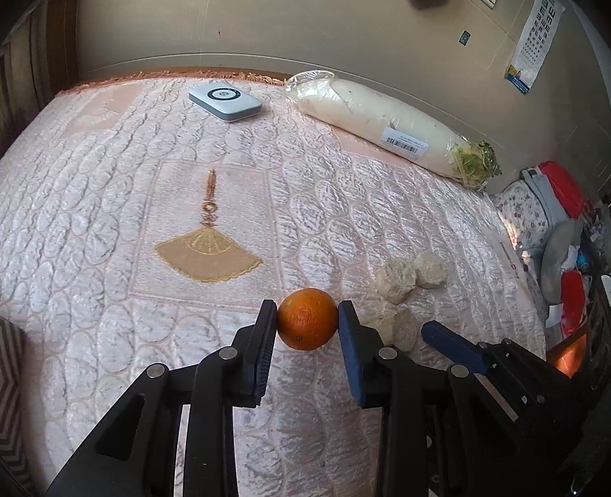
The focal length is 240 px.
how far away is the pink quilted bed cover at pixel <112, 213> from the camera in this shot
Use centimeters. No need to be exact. Around 15 cm
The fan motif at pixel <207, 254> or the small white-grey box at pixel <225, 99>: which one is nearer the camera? The fan motif
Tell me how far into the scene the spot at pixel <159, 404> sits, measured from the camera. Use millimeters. Around 53 mm
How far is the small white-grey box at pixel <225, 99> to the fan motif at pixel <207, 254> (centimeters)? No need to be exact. Around 20 cm
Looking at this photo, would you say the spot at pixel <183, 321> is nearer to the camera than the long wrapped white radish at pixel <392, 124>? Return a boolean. True
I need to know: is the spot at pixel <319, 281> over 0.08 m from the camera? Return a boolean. True
